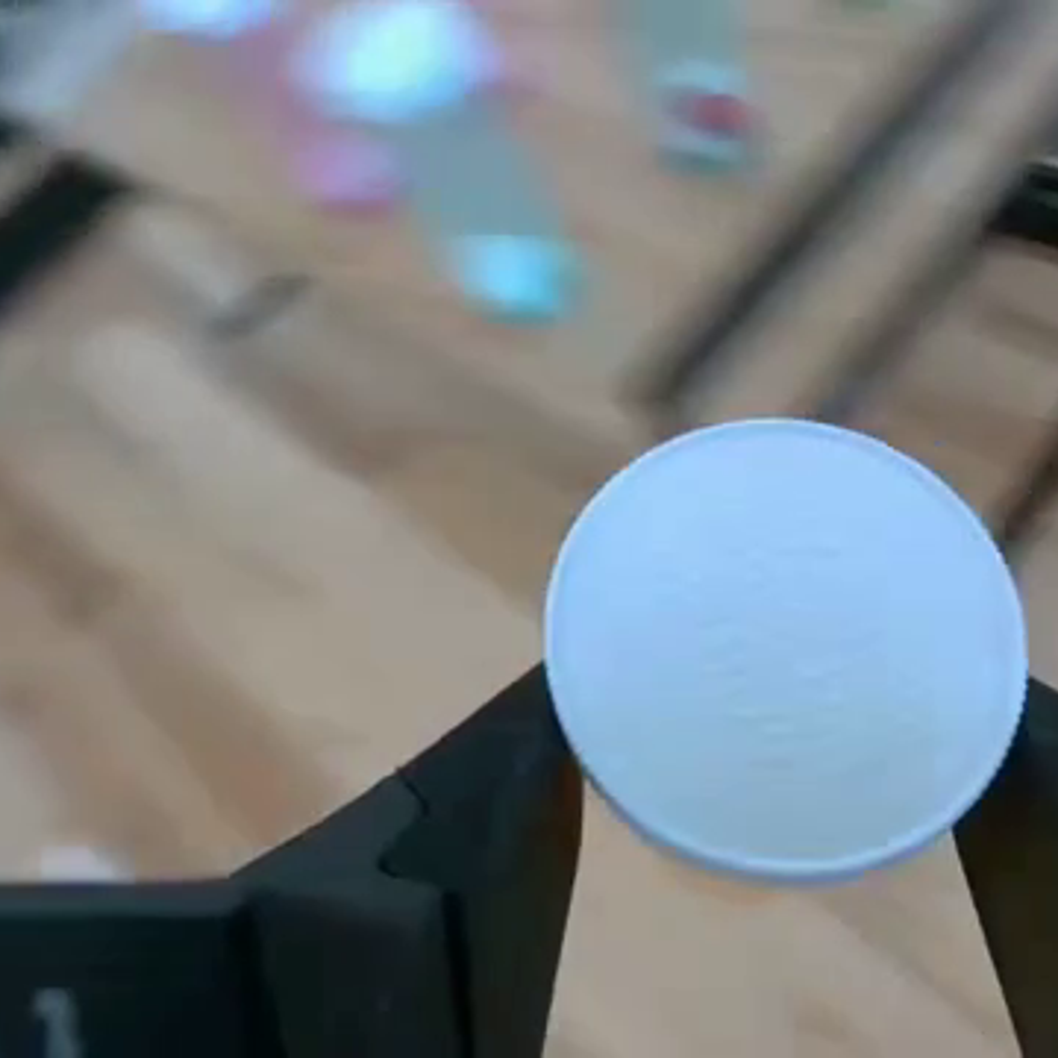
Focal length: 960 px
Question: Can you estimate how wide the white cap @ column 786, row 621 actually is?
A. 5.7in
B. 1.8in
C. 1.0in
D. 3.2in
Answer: B.

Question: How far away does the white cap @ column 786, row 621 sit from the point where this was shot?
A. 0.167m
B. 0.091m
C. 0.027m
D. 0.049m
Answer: B.

